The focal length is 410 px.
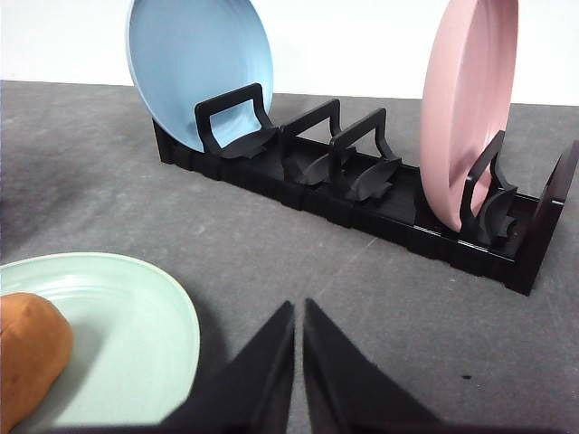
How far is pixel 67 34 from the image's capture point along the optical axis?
73.5 centimetres

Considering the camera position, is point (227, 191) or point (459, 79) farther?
point (227, 191)

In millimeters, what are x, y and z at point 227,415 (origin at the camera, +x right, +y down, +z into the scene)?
(-12, 33, 69)

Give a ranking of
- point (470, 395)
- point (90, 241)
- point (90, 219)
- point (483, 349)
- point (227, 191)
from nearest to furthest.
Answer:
point (470, 395), point (483, 349), point (90, 241), point (90, 219), point (227, 191)

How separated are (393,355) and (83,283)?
0.219 m

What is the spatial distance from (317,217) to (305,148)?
0.131 meters

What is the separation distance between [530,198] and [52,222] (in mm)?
447

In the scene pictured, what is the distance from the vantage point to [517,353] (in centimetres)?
25.6

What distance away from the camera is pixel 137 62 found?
0.396 m

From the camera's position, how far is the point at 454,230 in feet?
1.008

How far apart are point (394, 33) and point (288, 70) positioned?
181 mm

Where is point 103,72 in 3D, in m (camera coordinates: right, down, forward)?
(-0.359, -0.265, 0.762)

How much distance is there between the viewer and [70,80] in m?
0.781

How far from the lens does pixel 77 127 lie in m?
0.584

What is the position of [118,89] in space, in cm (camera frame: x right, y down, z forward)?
(-32.1, -22.6, 73.7)

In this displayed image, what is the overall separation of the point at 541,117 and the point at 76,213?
625 millimetres

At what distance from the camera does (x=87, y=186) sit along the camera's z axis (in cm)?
43.7

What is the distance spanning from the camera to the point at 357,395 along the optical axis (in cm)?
7.5

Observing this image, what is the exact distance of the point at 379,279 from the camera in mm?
314

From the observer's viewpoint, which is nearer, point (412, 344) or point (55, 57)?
point (412, 344)

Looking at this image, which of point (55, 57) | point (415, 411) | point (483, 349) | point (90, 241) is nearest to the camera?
point (415, 411)

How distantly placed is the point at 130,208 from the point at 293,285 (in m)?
0.193

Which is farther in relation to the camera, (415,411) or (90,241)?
(90,241)
